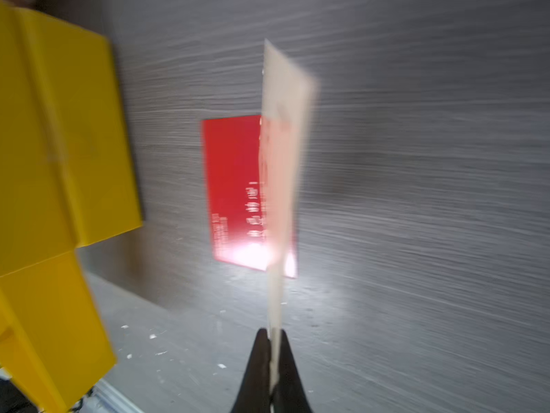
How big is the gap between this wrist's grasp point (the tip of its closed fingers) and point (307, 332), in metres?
0.15

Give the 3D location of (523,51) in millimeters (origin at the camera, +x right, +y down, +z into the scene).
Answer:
(134, -77, 123)

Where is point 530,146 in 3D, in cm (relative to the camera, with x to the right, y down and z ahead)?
(14.5, -3.1, 13.0)

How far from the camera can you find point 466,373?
0.558ft

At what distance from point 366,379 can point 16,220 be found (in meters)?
0.33

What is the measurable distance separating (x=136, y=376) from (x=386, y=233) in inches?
19.56

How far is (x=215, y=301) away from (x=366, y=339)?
172 millimetres

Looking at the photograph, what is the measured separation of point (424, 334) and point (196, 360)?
292 mm

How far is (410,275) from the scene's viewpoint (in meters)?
0.17

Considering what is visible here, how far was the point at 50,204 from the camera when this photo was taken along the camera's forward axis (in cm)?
21.7

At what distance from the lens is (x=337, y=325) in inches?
8.31

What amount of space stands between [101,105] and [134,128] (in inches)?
1.39

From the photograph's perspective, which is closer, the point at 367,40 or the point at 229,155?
the point at 367,40

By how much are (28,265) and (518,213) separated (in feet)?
1.22

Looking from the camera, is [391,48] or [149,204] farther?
[149,204]

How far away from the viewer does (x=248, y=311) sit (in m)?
0.26

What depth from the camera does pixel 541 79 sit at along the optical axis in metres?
0.12

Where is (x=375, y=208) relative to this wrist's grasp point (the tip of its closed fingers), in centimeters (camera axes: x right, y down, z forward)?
(7.5, -5.0, 8.0)

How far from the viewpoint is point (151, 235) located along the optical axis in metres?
0.31

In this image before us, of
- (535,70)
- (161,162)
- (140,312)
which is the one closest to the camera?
(535,70)

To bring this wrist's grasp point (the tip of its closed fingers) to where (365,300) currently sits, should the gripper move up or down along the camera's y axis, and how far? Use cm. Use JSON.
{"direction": "down", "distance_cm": 2.2}

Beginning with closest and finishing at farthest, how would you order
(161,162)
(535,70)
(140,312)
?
(535,70), (161,162), (140,312)

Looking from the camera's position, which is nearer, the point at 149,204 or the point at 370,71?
the point at 370,71

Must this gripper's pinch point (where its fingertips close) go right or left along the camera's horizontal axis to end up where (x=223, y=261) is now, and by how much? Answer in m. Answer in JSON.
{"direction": "left", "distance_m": 0.059}

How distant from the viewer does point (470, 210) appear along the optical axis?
14.8 cm

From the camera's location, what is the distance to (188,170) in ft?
0.83

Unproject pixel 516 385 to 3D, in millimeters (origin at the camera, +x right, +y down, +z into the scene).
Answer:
(168, 115, 157)
